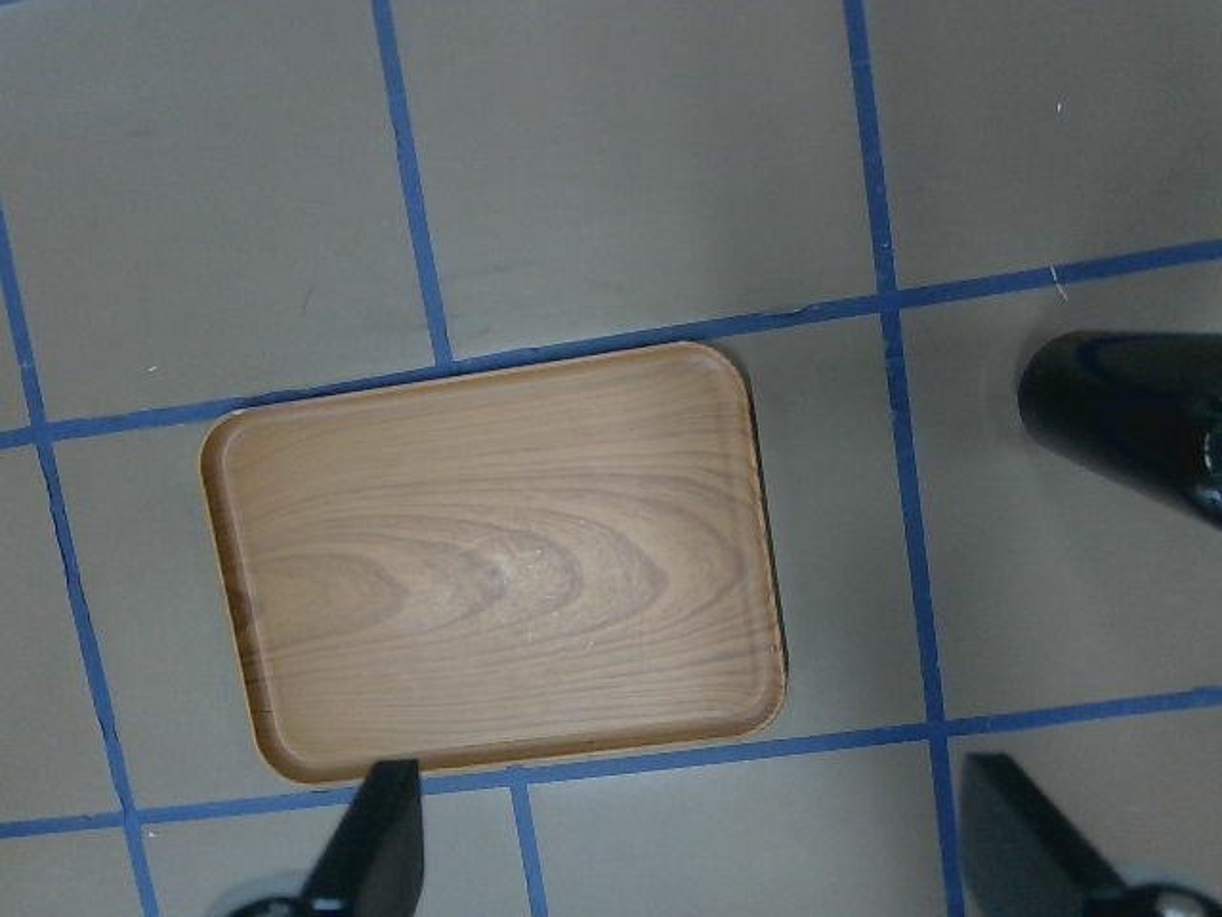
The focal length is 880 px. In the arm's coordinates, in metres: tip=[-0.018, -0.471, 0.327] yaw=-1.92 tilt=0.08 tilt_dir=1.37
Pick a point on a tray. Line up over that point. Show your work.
Tray: pixel (510, 564)
Where the gripper would land: (689, 494)
Gap right in the picture ≈ -0.101 m
Gap up in the picture ≈ -0.040 m
Picture right, in the arm's axes = (cos(yaw), sin(yaw)) = (cos(-1.92), sin(-1.92)) = (-0.342, -0.940)
Picture up, in the arm's axes = (-sin(yaw), cos(yaw)) = (0.940, -0.342)
Move = gap right × picture right + gap up × picture up = -0.101 × (-0.342, -0.940) + (-0.040) × (0.940, -0.342) = (-0.003, 0.109) m
Goal = tip + move = (-0.018, -0.471) + (-0.003, 0.109) = (-0.021, -0.362) m
Length of the move = √((-0.003)² + 0.109²) = 0.109 m
Already lined up (within 0.02 m)? 0.109 ≥ 0.02, so no
